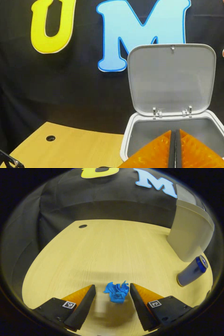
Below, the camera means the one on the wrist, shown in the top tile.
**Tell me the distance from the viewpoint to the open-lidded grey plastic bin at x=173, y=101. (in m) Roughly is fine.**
I'd say 0.33 m.

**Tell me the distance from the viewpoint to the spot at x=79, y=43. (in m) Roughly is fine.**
I'd say 0.58 m.

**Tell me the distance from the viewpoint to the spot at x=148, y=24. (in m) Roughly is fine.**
I'd say 0.47 m.

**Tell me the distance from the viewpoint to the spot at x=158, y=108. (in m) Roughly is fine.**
I'd say 0.35 m.

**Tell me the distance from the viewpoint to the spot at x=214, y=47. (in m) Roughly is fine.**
I'd say 0.43 m.

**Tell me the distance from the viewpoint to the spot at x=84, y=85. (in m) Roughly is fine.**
I'd say 0.64 m.

